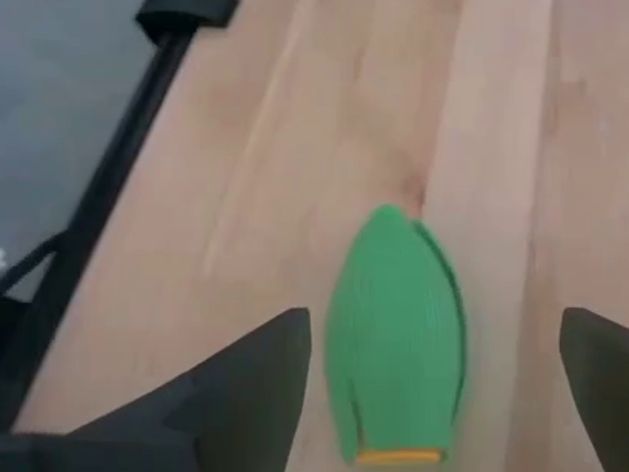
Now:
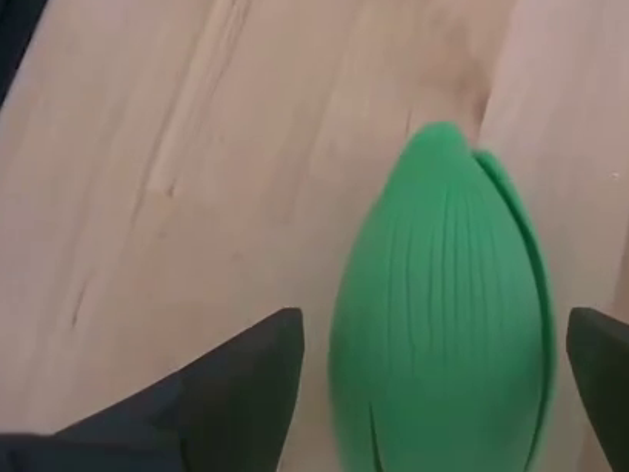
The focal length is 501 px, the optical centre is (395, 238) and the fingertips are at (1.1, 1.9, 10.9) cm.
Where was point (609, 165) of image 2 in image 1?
[510, 222]
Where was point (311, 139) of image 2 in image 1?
[310, 229]
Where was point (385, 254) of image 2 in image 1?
[354, 291]
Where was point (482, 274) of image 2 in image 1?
[418, 298]
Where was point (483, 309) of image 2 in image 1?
[421, 318]
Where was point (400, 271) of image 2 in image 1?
[365, 300]
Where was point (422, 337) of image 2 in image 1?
[382, 338]
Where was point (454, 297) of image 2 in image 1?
[401, 313]
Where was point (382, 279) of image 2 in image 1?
[354, 307]
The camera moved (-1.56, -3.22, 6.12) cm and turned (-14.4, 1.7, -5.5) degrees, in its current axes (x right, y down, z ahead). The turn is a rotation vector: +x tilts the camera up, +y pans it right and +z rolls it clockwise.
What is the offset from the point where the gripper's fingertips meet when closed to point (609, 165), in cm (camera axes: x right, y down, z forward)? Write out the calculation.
Same point in image 1: (510, 222)
Lens distortion: small
Without the rotation = (510, 222) rotated by (14.4, -1.7, 5.5) degrees = (506, 104)
Shift in x = 506 - 609 = -103 px
Pixels from centre = 506 - 395 = 111 px
Depth = (focal length * move right - pixels from centre * move ahead) / shift = (501 * (-1.56) - 111 * 6.12) / (-103) = (-781.56 - 679.32) / (-103) = -1460.88 / (-103) = 14.2 cm
Right of the camera = (x - centre x) * depth / focal length = (609 - 395) * 14.2 / 501 = 6.1 cm
Down from the camera = (y - centre y) * depth / focal length = (165 - 238) * 14.2 / 501 = -2.1 cm
From the fingertips = (right, down, depth) - fingertips = (6.1, -2.1, 14.2) - (1.1, 1.9, 10.9) = (5.0, -4.0, 3.3) cm
Would the fingertips close on that exact spot? no
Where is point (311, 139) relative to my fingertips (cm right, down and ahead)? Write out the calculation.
Same point in image 1: (310, 229)
Lens distortion: small
Without the rotation = (310, 229) rotated by (14.4, -1.7, 5.5) degrees = (298, 90)
Shift in y = 90 - 139 = -49 px
Pixels from centre = 90 - 238 = -148 px
Depth = (focal length * move down - pixels from centre * move ahead) / shift = (501 * (-3.22) - (-148) * 6.12) / (-49) = (-1613.22 - (-905.76)) / (-49) = -707.46 / (-49) = 14.4 cm
Right of the camera = (x - centre x) * depth / focal length = (311 - 395) * 14.4 / 501 = -2.4 cm
Down from the camera = (y - centre y) * depth / focal length = (139 - 238) * 14.4 / 501 = -2.8 cm
From the fingertips = (right, down, depth) - fingertips = (-2.4, -2.8, 14.4) - (1.1, 1.9, 10.9) = (-3.5, -4.7, 3.5) cm
Would the fingertips close on that exact spot? no
